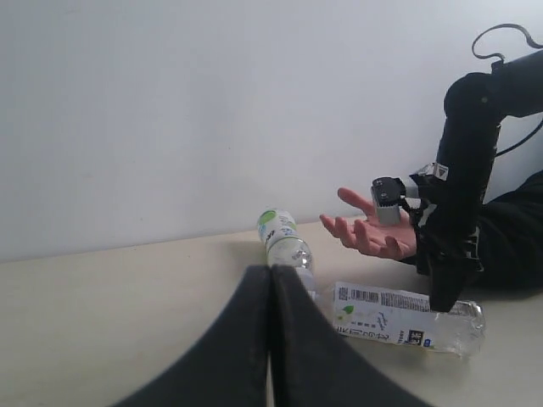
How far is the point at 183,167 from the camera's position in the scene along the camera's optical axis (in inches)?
28.01

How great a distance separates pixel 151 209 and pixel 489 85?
21.03 inches

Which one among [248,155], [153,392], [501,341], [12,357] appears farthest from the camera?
[248,155]

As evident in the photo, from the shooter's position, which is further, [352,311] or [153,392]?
[352,311]

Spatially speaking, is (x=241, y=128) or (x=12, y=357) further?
(x=241, y=128)

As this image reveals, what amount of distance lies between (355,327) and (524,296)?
343 mm

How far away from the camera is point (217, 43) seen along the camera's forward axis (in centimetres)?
66.1

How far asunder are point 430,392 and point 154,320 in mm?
322

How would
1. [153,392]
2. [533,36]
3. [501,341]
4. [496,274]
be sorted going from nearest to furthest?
[153,392] < [501,341] < [496,274] < [533,36]

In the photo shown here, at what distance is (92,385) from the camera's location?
408mm

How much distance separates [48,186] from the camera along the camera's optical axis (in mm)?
633

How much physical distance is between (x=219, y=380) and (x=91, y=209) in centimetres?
66.6

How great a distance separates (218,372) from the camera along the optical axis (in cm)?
6.7

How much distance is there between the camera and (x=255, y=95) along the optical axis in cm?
72.0

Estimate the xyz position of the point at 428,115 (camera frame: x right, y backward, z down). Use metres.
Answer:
(0.345, -0.909, -0.149)

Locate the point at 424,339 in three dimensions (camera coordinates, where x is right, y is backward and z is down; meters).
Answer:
(0.177, -0.483, 0.178)

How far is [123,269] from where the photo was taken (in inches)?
24.76

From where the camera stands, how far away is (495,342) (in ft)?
1.761

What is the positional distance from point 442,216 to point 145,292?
1.284ft

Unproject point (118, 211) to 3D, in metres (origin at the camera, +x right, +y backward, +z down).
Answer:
(-0.249, -0.689, 0.044)

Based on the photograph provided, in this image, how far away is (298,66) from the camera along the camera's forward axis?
0.734 m

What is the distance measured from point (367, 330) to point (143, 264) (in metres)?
0.348

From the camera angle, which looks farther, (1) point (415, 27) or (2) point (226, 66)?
(1) point (415, 27)
